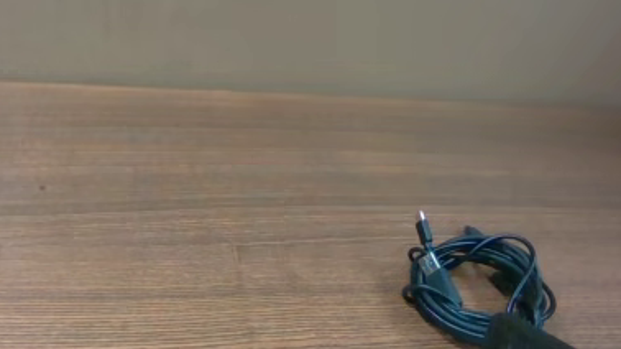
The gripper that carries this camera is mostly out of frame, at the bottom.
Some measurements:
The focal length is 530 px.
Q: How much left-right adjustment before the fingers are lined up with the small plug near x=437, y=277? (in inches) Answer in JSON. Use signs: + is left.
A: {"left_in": -5.3}
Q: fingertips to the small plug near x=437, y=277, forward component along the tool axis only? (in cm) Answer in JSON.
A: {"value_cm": 20.4}
